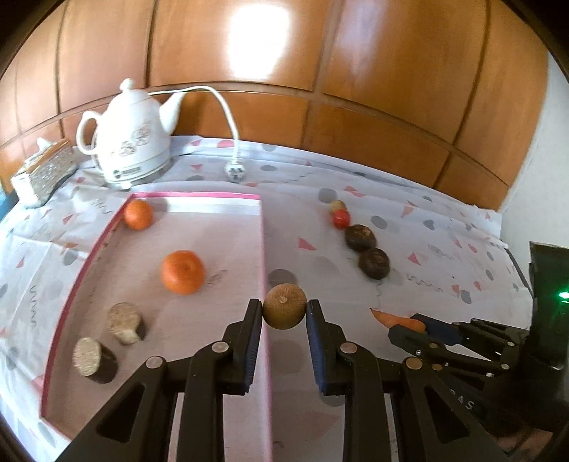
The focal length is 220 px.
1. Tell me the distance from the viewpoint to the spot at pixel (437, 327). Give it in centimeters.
15.0 centimeters.
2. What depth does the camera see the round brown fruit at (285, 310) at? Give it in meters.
0.115 meters.
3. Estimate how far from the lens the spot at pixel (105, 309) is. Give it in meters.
0.154 meters.
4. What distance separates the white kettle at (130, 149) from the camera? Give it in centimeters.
26.3 centimeters.
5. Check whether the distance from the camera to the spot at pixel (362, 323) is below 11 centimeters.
No.
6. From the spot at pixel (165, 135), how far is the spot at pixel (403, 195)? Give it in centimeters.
49.9 centimeters.
